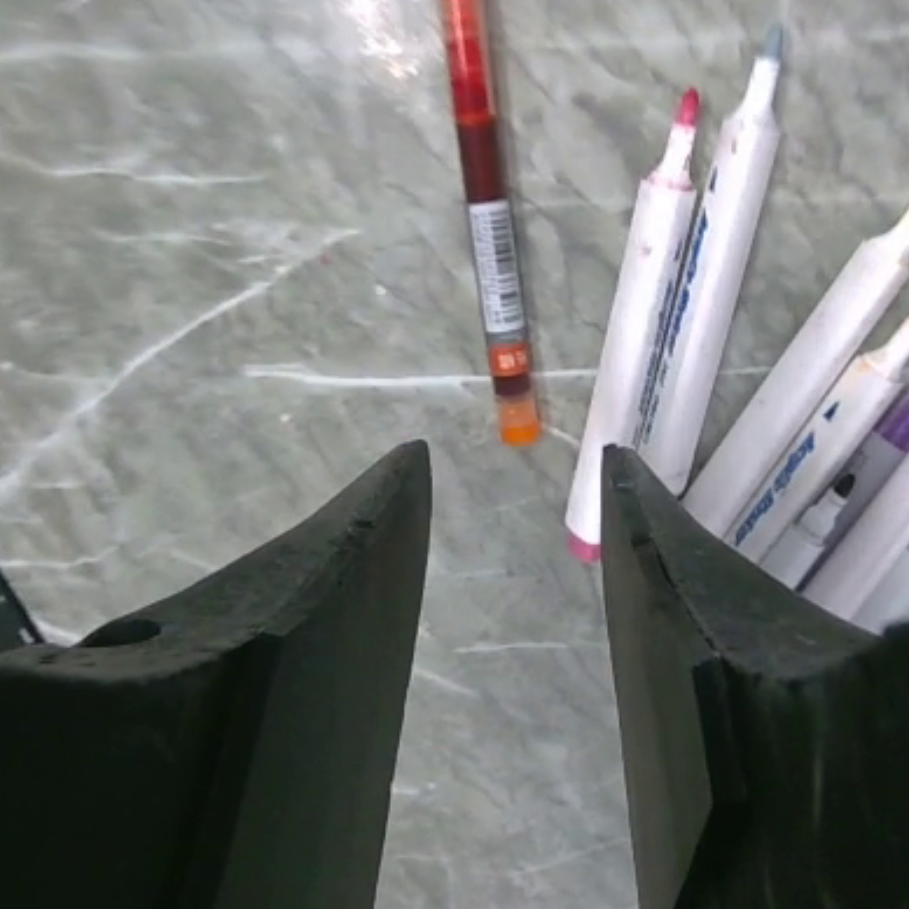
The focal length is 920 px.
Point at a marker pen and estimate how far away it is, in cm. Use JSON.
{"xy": [662, 204], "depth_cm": 20.0}
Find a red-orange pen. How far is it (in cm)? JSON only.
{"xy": [466, 31], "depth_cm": 19.5}
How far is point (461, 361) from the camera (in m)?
0.226
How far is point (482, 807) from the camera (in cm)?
26.4
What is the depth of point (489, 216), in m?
0.205
